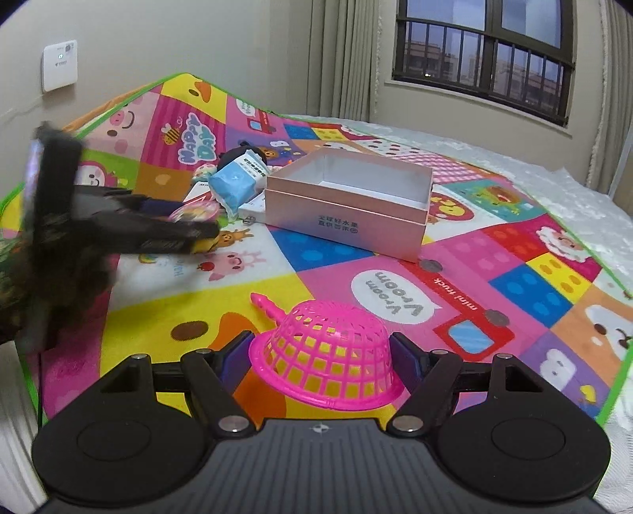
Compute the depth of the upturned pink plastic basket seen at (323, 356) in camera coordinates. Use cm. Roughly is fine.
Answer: about 12cm
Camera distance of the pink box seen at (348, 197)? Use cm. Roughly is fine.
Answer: about 31cm
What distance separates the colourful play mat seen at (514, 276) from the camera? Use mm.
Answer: about 309mm
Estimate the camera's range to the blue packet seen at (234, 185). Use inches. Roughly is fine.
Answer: about 16in
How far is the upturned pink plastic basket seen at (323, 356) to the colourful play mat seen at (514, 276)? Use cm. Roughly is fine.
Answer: about 31cm
